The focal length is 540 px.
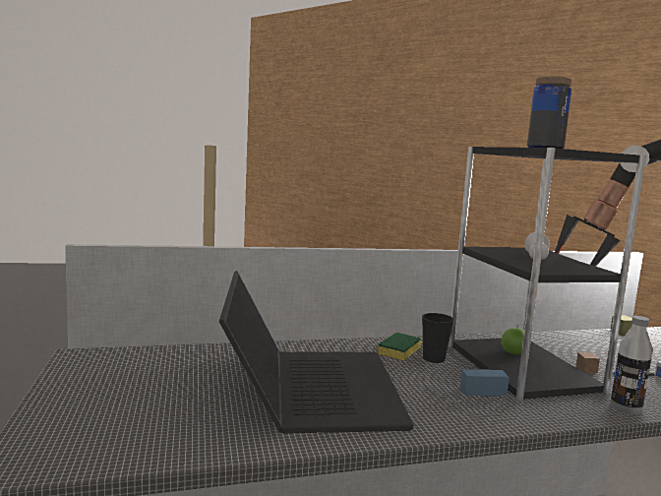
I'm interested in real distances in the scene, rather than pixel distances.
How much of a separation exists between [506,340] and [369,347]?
332mm

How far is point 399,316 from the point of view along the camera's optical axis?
1588 millimetres

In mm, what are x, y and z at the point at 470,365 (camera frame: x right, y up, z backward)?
(330, -277, -1242)

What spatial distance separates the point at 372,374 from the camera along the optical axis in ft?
3.727

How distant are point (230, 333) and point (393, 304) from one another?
31.20 inches

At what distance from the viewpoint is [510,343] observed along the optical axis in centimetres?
125.6

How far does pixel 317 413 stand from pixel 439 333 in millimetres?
399

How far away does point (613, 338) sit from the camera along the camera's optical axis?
43.24 inches

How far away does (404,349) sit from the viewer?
1.248 metres

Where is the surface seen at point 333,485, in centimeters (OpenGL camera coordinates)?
(1.2, -72.8, -164.1)

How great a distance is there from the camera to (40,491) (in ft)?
2.451

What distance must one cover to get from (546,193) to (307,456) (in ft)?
2.087

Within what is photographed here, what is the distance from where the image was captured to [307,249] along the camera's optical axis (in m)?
1.484

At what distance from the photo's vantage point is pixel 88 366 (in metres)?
1.141

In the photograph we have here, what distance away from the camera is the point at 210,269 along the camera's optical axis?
1.432m

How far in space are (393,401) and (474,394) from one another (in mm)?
185

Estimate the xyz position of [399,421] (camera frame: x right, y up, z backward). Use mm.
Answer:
(123, -306, -938)
